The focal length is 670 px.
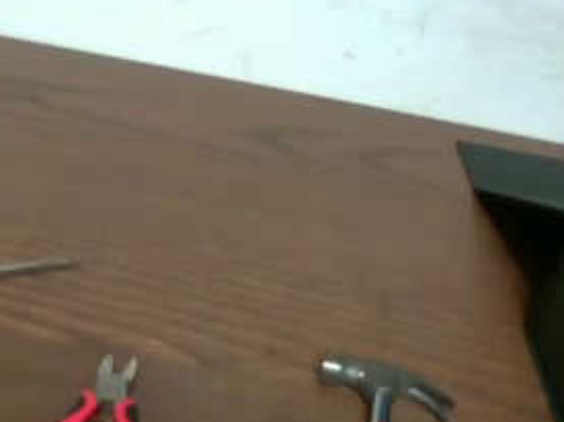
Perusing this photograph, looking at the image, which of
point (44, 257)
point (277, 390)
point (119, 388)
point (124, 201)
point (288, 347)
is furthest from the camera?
point (124, 201)

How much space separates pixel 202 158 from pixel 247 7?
0.164 metres

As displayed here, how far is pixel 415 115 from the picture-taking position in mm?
618

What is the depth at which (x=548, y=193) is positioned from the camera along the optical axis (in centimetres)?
53.2

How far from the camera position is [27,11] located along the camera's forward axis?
0.592 meters

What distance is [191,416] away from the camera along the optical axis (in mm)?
297

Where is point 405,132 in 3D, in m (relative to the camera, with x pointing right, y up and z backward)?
(0.108, 0.069, -0.588)

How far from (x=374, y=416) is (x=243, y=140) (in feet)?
0.910

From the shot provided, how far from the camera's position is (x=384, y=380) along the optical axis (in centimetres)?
31.9

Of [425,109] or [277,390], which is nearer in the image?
[277,390]

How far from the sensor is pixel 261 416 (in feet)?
0.994

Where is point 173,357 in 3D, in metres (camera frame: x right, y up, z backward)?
(-0.053, -0.072, -0.325)

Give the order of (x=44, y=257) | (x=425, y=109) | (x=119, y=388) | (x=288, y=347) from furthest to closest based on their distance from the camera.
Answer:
(x=425, y=109)
(x=44, y=257)
(x=288, y=347)
(x=119, y=388)

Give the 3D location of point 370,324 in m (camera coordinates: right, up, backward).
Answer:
(0.050, -0.064, -0.369)

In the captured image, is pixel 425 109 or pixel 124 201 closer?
pixel 124 201

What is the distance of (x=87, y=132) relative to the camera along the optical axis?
1.623 ft

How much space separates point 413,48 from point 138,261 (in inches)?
12.98

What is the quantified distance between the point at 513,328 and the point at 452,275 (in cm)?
5.2

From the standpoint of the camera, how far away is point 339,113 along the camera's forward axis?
1.947ft

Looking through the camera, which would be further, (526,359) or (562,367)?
(526,359)

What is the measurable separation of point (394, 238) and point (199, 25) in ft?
0.888

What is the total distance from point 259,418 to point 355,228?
7.02 inches

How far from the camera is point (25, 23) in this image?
0.598 metres
